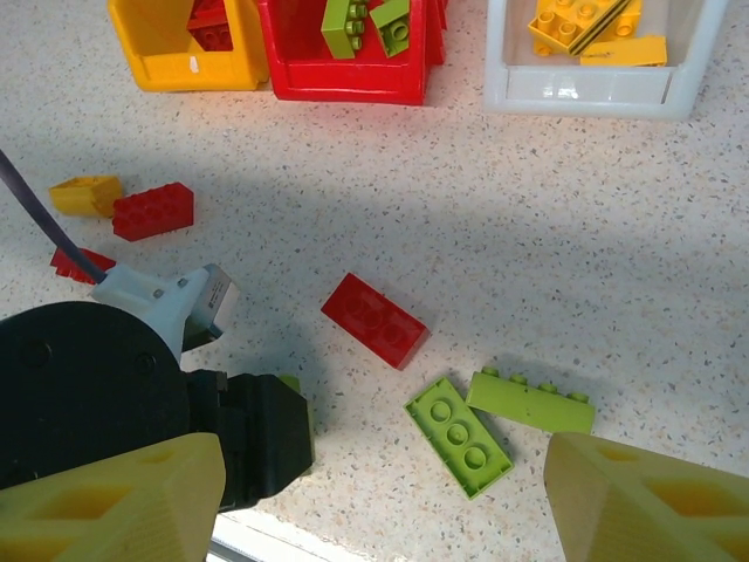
Operator: In this photo, with respect to the yellow-orange bin @ [187, 64], does the loose red brick @ [375, 319] appear left or right?
Robot: right
Operator: If the goal is alignment with the white bin @ [584, 88], is the correct sideways move for the gripper right or left?
Robot: right
Operator: In comparison with the red bin @ [351, 82], is the white bin @ [584, 88] positioned left or right in the photo?
Robot: right
